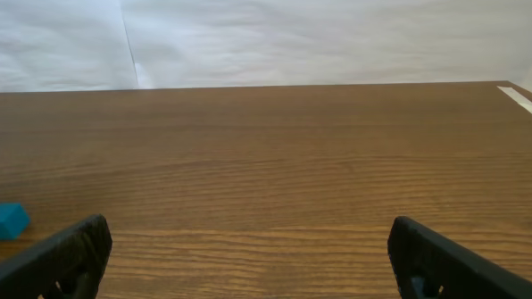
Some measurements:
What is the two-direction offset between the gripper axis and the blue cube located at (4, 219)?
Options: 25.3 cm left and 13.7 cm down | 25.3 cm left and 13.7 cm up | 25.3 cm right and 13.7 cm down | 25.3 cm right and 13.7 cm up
25.3 cm left and 13.7 cm down
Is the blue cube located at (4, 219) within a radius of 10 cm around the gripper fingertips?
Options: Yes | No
No
